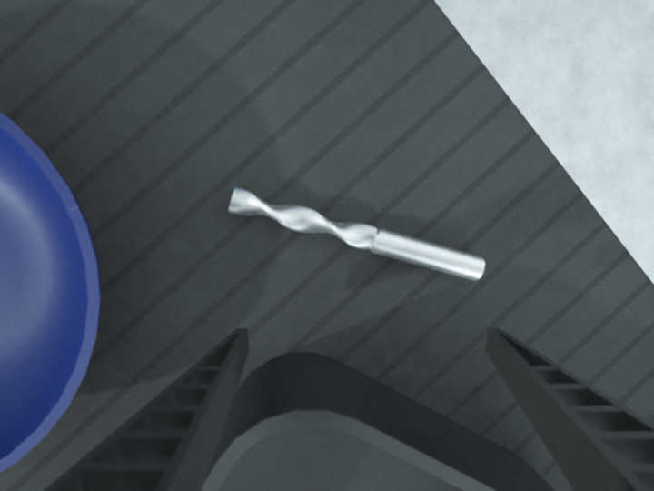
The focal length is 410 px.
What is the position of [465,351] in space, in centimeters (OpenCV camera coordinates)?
(5.2, 4.0, 15.2)

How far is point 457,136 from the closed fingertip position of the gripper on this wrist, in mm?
79

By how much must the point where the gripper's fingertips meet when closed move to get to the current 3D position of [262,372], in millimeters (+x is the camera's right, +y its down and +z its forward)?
(-34, 15, 15)

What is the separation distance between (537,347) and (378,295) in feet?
0.214

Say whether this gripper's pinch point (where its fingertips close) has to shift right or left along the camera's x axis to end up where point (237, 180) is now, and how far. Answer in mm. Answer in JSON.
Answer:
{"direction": "left", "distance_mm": 43}

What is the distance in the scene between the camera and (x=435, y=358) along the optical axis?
15.1 cm

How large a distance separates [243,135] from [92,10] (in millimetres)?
61

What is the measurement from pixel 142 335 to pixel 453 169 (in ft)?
0.407

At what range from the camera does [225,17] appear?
0.135m

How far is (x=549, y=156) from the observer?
149 mm

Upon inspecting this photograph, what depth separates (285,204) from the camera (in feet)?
0.464

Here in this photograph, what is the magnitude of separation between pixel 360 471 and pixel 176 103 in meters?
0.145

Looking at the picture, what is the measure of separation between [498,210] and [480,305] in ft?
0.116

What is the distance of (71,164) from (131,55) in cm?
4.1

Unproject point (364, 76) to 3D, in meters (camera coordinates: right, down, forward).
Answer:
(0.013, -0.058, 0.140)

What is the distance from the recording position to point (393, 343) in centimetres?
14.9

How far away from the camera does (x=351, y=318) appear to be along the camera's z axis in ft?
0.483

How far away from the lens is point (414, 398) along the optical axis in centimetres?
15.2

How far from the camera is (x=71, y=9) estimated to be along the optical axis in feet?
0.427

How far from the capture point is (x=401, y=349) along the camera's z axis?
150mm

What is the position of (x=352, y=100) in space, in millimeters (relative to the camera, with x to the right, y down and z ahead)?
(9, -50, 141)
